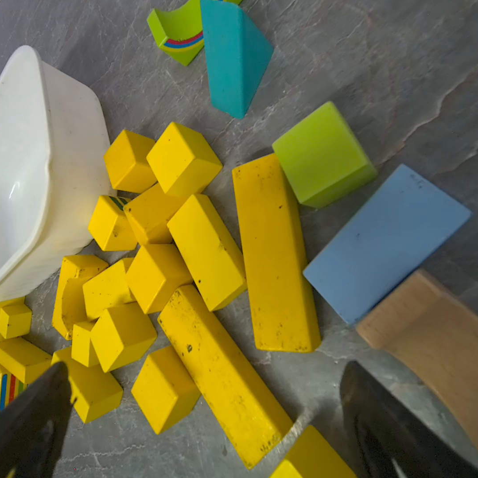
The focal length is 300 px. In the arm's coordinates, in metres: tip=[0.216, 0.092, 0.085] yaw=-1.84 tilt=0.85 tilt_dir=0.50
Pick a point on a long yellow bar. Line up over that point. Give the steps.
Long yellow bar: pixel (225, 368)
Going straight down, the gripper lands at: (284, 337)
Error right in the image ≈ -0.034 m
Error up in the image ≈ -0.022 m
Image right, in the arm's axes = (cos(yaw), sin(yaw)) = (cos(-1.84), sin(-1.84)) = (-0.266, -0.964)
Image up, in the arm's axes = (-sin(yaw), cos(yaw)) = (0.964, -0.266)
Move = error right × image right + error up × image up = -0.034 × (-0.266, -0.964) + (-0.022) × (0.964, -0.266) = (-0.012, 0.039) m
New position = tip + move = (0.216, 0.092) + (-0.012, 0.039) = (0.204, 0.131) m
Distance to move = √((-0.012)² + 0.039²) = 0.041 m
Lined up already (within 0.02 m)? 0.041 ≥ 0.02, so no
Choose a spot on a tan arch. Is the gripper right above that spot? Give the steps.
Tan arch: pixel (475, 368)
Going straight down, the gripper lands at: (284, 337)
Error right in the image ≈ 0.068 m
Error up in the image ≈ 0.001 m
Image right, in the arm's axes = (cos(yaw), sin(yaw)) = (cos(-1.84), sin(-1.84)) = (-0.266, -0.964)
Image up, in the arm's axes = (-sin(yaw), cos(yaw)) = (0.964, -0.266)
Move = error right × image right + error up × image up = 0.068 × (-0.266, -0.964) + 0.001 × (0.964, -0.266) = (-0.017, -0.066) m
New position = tip + move = (0.216, 0.092) + (-0.017, -0.066) = (0.199, 0.026) m
Distance to move = √((-0.017)² + (-0.066)²) = 0.068 m
Lined up (within 0.02 m)? 0.068 ≥ 0.02, so no
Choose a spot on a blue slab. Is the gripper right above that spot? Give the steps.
Blue slab: pixel (386, 243)
Going straight down, the gripper lands at: (284, 337)
Error right in the image ≈ 0.045 m
Error up in the image ≈ 0.041 m
Image right, in the arm's axes = (cos(yaw), sin(yaw)) = (cos(-1.84), sin(-1.84)) = (-0.266, -0.964)
Image up, in the arm's axes = (-sin(yaw), cos(yaw)) = (0.964, -0.266)
Move = error right × image right + error up × image up = 0.045 × (-0.266, -0.964) + 0.041 × (0.964, -0.266) = (0.028, -0.054) m
New position = tip + move = (0.216, 0.092) + (0.028, -0.054) = (0.244, 0.038) m
Distance to move = √(0.028² + (-0.054)²) = 0.061 m
Lined up (within 0.02 m)? 0.061 ≥ 0.02, so no
